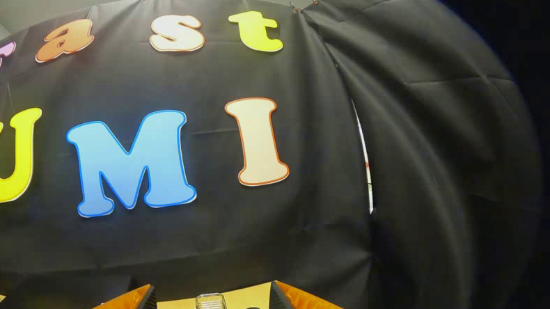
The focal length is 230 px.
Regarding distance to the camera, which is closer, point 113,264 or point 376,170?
point 113,264

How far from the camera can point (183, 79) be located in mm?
631

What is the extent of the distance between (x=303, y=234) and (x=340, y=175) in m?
0.28

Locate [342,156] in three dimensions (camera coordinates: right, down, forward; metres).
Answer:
(0.262, 0.001, 0.834)

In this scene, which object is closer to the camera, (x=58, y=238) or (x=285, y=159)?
(x=58, y=238)

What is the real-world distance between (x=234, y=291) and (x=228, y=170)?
443 mm

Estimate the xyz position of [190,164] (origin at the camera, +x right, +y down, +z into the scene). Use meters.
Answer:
(-0.237, 0.029, 0.598)

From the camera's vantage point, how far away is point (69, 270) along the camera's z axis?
1.158 feet

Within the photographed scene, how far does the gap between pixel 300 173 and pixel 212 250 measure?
1.341 ft

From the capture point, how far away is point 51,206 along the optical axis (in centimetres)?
37.2

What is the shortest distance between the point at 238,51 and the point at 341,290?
1.11 metres

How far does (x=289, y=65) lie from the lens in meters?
0.84

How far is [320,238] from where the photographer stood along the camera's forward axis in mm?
758

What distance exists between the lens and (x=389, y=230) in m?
0.75

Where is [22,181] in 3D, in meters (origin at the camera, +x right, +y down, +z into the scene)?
(-0.689, 0.039, 0.315)

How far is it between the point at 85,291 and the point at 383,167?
103.4 centimetres

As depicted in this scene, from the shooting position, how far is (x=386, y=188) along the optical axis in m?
0.78

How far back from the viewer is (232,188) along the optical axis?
2.123 feet

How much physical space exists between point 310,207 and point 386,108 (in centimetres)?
51.7

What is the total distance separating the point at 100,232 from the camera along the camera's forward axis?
43.8 centimetres
